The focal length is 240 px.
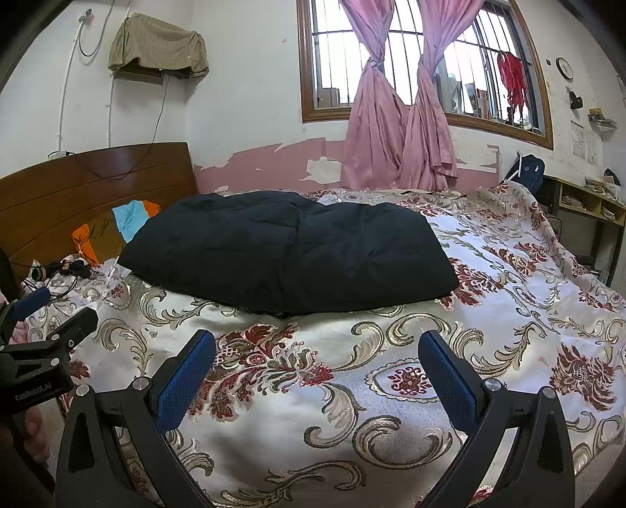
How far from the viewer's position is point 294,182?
1466 millimetres

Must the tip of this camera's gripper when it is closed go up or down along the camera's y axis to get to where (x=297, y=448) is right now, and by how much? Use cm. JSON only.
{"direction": "down", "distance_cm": 10.0}

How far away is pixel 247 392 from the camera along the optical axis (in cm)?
18.7

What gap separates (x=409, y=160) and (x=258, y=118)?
979mm

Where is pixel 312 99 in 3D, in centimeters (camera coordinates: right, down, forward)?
(-2.9, -99.3, 122.5)

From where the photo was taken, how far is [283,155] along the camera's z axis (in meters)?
1.409

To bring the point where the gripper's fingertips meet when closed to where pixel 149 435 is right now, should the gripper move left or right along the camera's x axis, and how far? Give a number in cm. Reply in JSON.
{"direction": "left", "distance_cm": 4.8}

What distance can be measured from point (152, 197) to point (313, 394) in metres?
1.447

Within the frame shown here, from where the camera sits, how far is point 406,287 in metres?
0.261

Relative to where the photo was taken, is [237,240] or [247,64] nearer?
[237,240]

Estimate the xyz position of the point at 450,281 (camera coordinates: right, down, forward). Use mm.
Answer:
(161, 23, 257)

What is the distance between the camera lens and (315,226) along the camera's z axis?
0.323 m

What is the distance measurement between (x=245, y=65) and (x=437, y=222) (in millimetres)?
1595

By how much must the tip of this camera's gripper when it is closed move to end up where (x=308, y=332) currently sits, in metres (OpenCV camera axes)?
(-0.011, 0.042, 0.132)

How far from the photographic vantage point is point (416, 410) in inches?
6.07

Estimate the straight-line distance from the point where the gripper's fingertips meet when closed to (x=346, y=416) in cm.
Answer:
9.1

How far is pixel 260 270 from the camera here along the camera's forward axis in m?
0.282

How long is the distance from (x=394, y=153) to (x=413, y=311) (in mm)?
1185

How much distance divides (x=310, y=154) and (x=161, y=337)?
4.450 feet

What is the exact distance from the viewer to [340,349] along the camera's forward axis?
9.14 inches

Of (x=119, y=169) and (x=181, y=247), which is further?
(x=119, y=169)

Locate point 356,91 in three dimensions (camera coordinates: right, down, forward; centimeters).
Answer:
(23.5, -100.7, 114.2)

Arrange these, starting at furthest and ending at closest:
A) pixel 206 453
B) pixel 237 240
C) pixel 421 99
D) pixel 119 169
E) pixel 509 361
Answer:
pixel 421 99 > pixel 119 169 > pixel 237 240 > pixel 509 361 > pixel 206 453

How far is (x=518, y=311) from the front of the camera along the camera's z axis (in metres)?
0.241

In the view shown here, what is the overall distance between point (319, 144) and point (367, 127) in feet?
1.024

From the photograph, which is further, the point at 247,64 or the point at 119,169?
the point at 247,64

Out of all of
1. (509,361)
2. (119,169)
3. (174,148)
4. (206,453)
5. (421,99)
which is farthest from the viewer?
(174,148)
